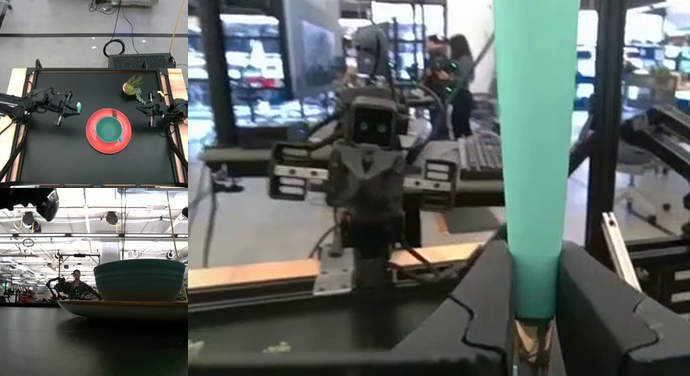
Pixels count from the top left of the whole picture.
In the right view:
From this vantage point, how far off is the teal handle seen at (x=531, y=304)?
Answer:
Looks like 9.4 centimetres.
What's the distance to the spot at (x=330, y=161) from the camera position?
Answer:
It's 44.4 centimetres away.
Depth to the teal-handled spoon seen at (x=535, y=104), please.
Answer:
The depth is 7.3 centimetres.
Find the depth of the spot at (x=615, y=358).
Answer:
Close to 6.2 centimetres.
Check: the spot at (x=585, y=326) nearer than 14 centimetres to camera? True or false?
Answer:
true
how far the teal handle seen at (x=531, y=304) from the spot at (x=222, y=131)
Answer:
114.0 centimetres or so.
